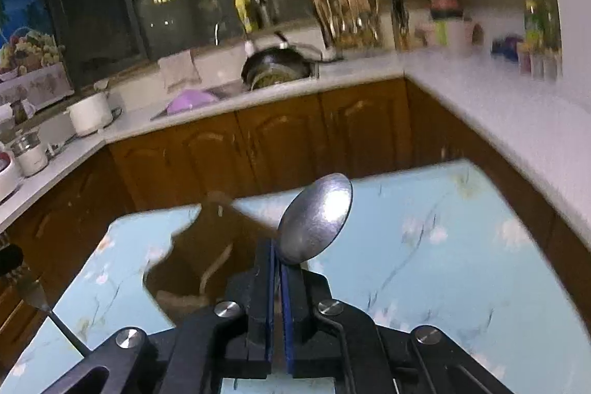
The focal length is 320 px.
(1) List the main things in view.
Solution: Spoon, gripper, cardboard box, table, cabinets, countertop, wok, white pot, purple bowl, jars, bottles
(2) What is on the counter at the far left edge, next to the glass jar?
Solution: A white appliance, partly in view
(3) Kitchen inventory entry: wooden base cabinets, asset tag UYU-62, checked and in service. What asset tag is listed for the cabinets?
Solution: The cabinets' asset tag is UYU-62.
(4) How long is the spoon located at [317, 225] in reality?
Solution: It's about 0.036 m long.
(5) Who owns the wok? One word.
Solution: Unknown
